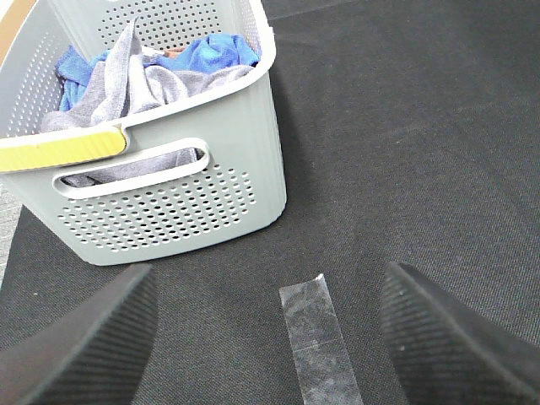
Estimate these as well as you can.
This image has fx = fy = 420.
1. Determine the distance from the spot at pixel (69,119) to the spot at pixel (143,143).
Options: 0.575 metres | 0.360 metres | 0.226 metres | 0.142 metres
0.142 metres
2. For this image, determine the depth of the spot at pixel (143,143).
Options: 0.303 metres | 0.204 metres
0.303 metres
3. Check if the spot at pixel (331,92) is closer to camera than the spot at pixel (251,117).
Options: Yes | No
No
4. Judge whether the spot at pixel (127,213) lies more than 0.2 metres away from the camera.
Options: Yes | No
Yes
